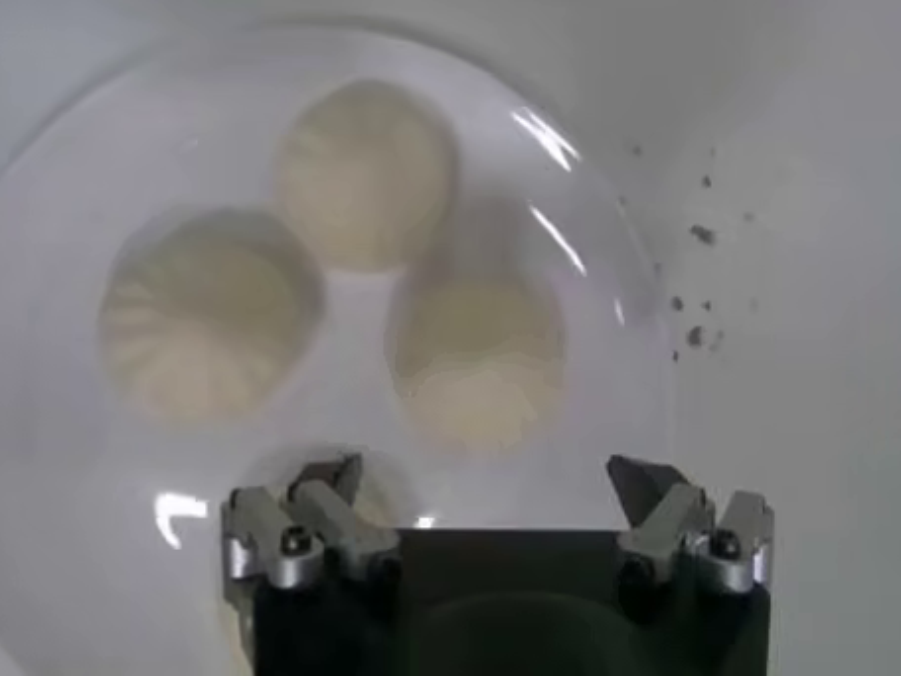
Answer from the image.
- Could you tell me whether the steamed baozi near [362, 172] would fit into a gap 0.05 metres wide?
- No.
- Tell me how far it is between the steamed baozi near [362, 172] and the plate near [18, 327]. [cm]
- 15.7 centimetres.
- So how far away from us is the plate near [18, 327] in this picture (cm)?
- 26.4 centimetres.
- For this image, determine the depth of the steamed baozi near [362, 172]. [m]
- 0.304 metres.
